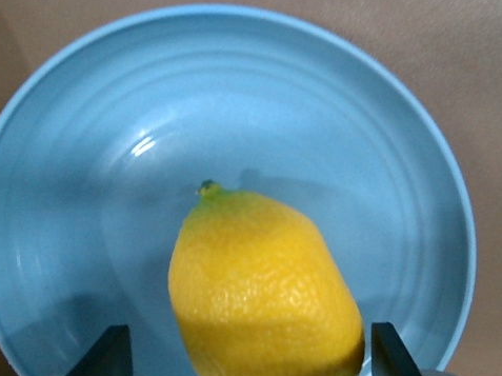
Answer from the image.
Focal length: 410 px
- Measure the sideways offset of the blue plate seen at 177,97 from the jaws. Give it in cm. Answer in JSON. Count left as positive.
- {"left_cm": 2.9}
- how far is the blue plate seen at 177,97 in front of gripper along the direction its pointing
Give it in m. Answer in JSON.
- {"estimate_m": 0.005}
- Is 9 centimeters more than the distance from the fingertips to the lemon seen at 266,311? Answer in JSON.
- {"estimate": true}
